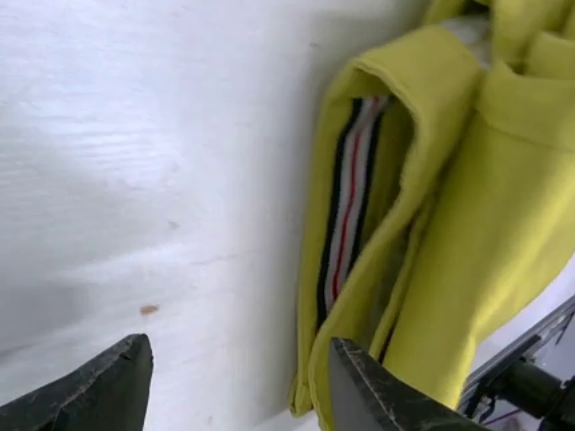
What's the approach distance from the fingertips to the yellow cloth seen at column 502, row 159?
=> 5.3 centimeters.
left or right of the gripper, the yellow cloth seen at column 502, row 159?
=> Right.
